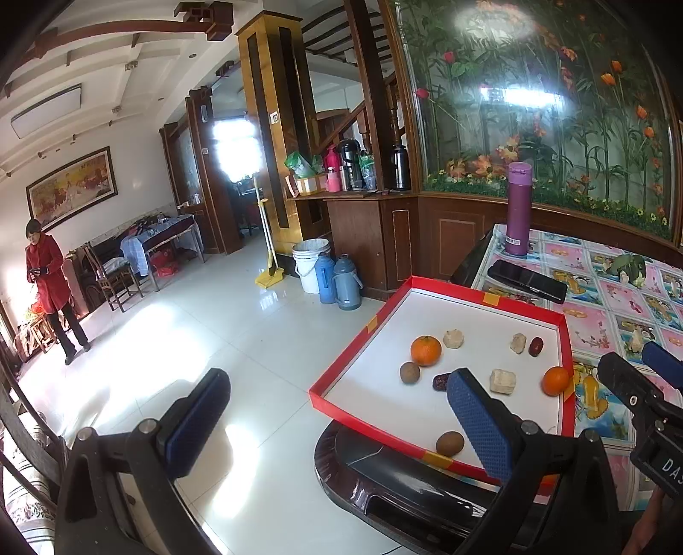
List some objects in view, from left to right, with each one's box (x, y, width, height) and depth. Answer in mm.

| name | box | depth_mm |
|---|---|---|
| yellow broom | [255, 185, 29, 104] | 2390 |
| white plastic bucket | [292, 238, 39, 56] | 1926 |
| red and white tray | [309, 277, 266, 206] | 267 |
| blue thermos jug | [314, 254, 22, 50] | 1804 |
| blue thermos jug | [333, 254, 30, 56] | 1741 |
| orange fruit | [410, 336, 32, 30] | 271 |
| red date | [432, 373, 19, 18] | 244 |
| beige candy block | [443, 329, 21, 20] | 296 |
| black smartphone | [487, 259, 81, 45] | 405 |
| beige candy block | [490, 369, 26, 26] | 221 |
| purple thermos bottle | [505, 162, 27, 94] | 439 |
| beige candy block | [510, 333, 17, 21] | 270 |
| red date | [528, 337, 16, 20] | 259 |

